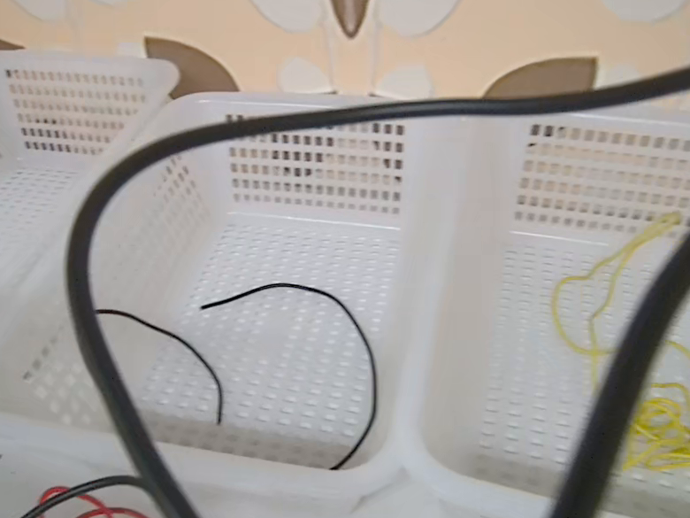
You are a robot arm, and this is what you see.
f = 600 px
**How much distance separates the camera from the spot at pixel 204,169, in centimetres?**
56.7 cm

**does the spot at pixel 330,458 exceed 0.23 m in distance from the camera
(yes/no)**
yes

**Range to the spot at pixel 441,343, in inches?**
13.3 in

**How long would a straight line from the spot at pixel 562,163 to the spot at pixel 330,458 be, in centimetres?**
29.8 cm

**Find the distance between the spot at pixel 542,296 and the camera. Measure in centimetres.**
48.4 cm

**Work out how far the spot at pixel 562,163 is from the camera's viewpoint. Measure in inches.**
20.1 in

